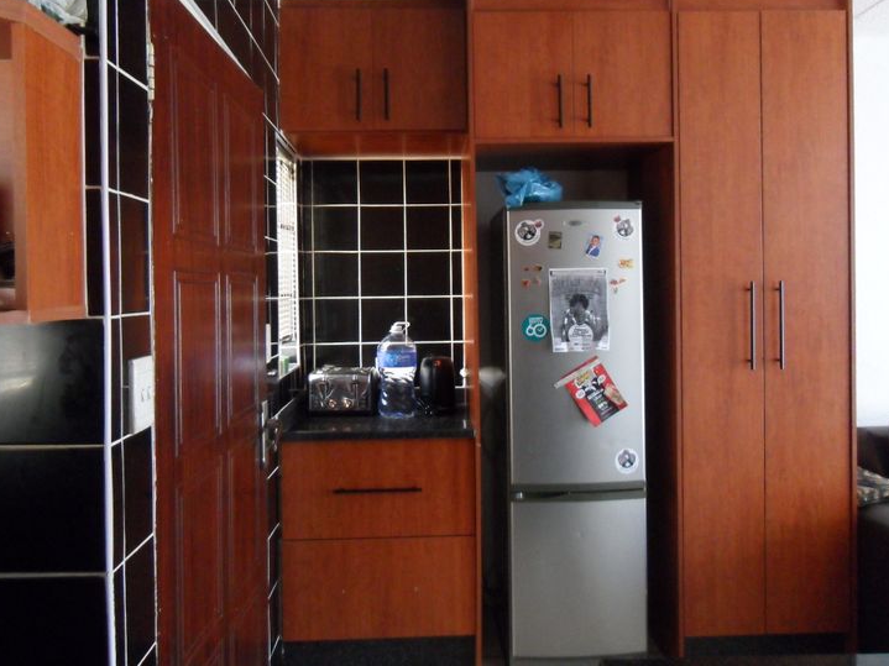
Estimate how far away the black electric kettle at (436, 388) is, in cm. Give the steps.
Edge pixels: (435, 355), (438, 414)
Actual span ≈ 25.1 cm
Span in pixels = √((438 − 435)² + (414 − 355)²) = 59 px
Focal length ≈ 680 px
Distance = focal length × actual span ÷ span in pixels = 680 × 25.1 ÷ 59 = 289.3 cm
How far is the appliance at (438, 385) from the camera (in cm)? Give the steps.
Edge pixels: (436, 355), (436, 414)
Actual span ≈ 25.3 cm
Span in pixels = 414 − 355 = 59 px
Distance = focal length × actual span ÷ span in pixels = 680 × 25.3 ÷ 59 = 291.6 cm
